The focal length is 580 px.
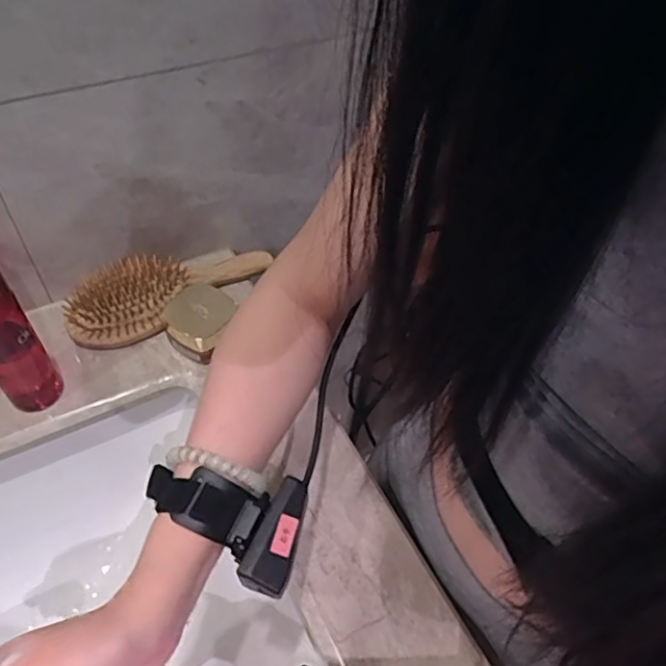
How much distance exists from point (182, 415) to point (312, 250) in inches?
11.73

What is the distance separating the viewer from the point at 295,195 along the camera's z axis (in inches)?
25.52

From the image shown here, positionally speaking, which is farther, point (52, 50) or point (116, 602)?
point (52, 50)

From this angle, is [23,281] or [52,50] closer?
[52,50]

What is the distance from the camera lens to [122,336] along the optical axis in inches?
22.17

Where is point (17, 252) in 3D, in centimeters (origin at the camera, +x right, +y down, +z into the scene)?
(-29.2, -7.5, 53.4)

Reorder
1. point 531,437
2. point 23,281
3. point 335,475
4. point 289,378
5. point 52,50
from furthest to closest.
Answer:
point 23,281 → point 335,475 → point 52,50 → point 289,378 → point 531,437

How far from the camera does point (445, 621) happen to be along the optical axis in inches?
17.25

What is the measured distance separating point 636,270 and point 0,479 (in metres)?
0.56

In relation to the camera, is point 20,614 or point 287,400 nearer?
point 287,400

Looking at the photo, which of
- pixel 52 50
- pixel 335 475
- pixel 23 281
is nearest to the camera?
pixel 52 50

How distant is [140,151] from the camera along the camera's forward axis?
516 mm

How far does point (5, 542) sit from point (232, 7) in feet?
1.74

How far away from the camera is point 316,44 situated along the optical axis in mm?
524

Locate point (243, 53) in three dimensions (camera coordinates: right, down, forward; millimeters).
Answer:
(-77, -241, 496)

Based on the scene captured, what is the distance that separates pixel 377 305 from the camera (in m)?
0.33

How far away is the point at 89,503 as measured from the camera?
591mm

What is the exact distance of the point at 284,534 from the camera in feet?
1.19

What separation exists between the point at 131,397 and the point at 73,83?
0.927 feet

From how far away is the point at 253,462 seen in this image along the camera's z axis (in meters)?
0.36

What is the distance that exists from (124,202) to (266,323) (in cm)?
25.6

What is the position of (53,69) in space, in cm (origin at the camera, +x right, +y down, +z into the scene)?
(-20.9, -19.7, 42.9)

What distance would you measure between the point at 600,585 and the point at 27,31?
1.633 feet
